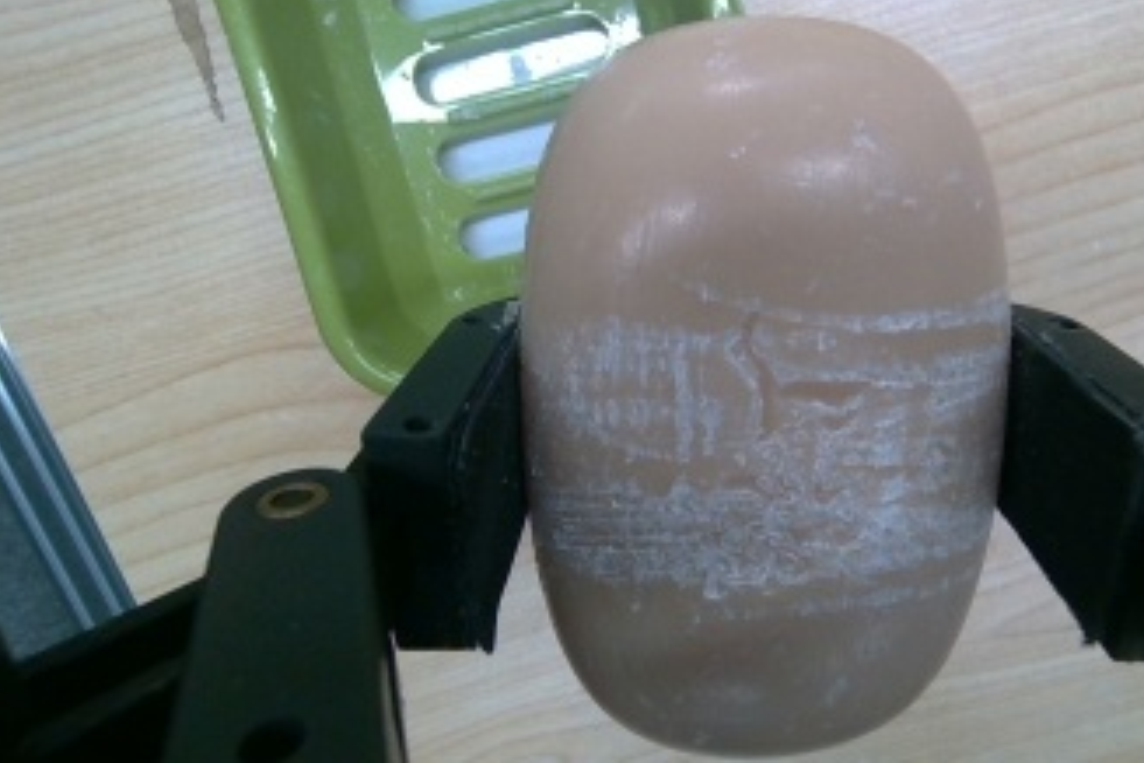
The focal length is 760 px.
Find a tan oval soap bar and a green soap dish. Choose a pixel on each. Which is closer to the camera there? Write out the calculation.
Tan oval soap bar: pixel (767, 295), depth ~ 7.7 cm
Green soap dish: pixel (421, 36), depth ~ 16.5 cm
Comparison: 7.7 < 16.5
Closer: tan oval soap bar
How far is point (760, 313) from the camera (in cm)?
7.7
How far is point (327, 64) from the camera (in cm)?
15.6
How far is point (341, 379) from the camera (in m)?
0.19
